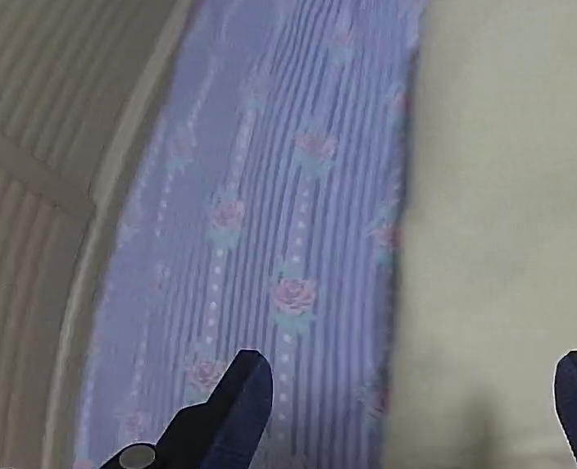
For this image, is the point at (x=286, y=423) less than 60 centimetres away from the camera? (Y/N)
Y
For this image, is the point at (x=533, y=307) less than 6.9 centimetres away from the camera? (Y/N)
N
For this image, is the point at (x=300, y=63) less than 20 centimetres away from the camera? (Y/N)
N
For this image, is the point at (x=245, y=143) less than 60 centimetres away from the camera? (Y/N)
Y
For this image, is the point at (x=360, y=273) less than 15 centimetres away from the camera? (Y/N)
N
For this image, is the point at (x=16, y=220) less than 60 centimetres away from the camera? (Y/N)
N
